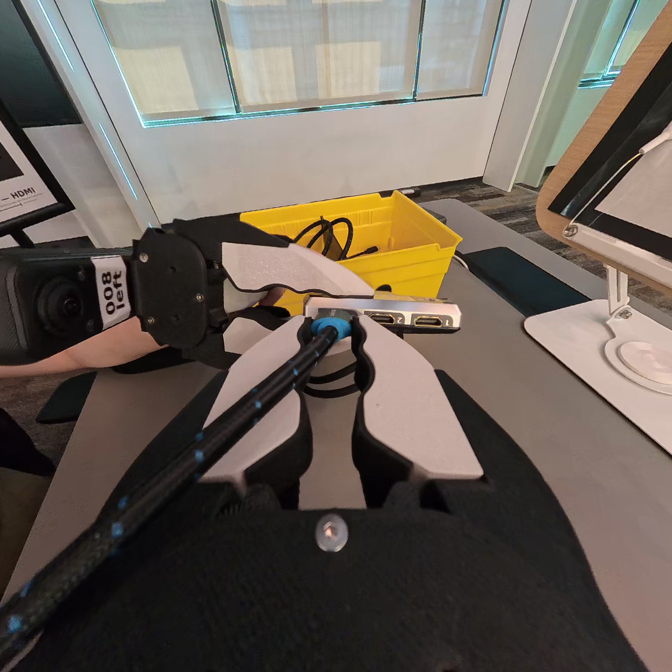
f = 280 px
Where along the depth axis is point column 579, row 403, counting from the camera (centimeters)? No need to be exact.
30 centimeters.

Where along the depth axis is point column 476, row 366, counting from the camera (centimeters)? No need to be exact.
34 centimeters.

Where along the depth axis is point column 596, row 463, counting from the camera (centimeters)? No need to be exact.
25 centimeters.

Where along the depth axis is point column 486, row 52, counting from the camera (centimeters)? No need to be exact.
246 centimeters.

